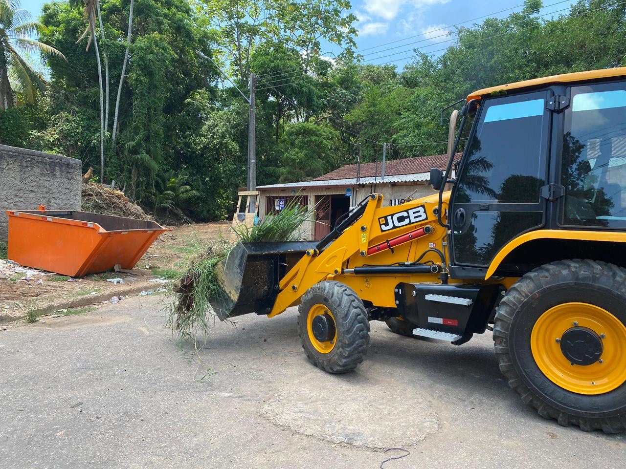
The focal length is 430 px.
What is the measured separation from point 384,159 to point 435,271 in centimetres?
846

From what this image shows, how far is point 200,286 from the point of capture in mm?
4879

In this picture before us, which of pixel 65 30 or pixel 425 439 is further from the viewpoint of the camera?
pixel 65 30

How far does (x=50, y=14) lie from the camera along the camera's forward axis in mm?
23906

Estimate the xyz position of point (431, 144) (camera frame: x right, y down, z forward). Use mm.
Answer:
(6081, -4627, 22078)

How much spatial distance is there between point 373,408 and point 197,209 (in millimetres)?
26371

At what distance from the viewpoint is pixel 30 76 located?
21516mm

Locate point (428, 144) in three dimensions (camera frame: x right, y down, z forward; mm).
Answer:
(5956, -4647, 22172)

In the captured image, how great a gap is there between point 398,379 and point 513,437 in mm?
1247

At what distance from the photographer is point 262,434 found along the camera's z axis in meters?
3.02

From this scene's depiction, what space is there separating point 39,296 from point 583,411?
730cm

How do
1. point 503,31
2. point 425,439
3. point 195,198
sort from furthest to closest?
point 195,198 > point 503,31 > point 425,439

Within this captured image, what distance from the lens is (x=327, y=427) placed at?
3.10m

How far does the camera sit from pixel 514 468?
2609 millimetres

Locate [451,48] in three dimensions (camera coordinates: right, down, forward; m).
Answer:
(6.40, -8.64, 19.94)

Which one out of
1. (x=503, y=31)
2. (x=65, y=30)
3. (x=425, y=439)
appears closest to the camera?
(x=425, y=439)

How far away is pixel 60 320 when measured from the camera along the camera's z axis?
238 inches

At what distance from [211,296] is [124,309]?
2610 millimetres

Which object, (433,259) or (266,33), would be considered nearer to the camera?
(433,259)

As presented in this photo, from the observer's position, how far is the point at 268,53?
27.6 meters

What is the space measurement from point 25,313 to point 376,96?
79.4 ft

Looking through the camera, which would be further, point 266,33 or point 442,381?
point 266,33

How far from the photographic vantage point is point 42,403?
11.2ft
